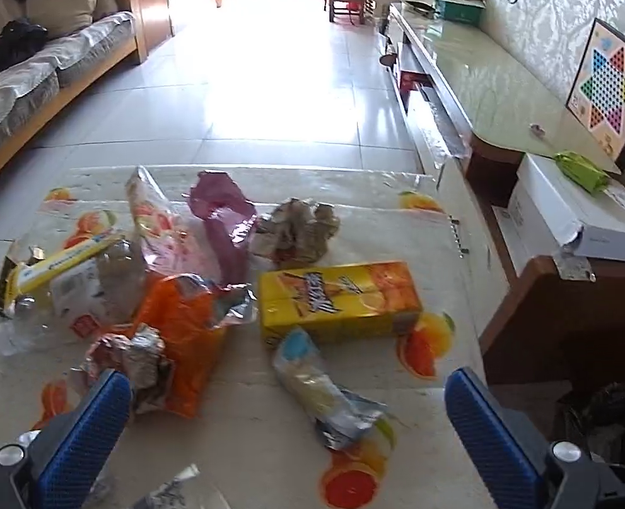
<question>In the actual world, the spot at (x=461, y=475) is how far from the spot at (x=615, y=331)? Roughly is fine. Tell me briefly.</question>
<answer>About 61 centimeters, straight-line.</answer>
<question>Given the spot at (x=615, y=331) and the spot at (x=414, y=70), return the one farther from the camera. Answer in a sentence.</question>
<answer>That's the spot at (x=414, y=70).</answer>
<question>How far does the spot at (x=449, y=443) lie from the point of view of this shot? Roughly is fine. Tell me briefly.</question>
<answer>26 centimeters, roughly.</answer>
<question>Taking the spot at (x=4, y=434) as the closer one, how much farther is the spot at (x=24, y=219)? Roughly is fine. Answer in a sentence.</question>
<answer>The gap is 83 centimeters.</answer>
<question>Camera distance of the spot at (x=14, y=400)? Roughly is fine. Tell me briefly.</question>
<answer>Maybe 25 centimeters.</answer>
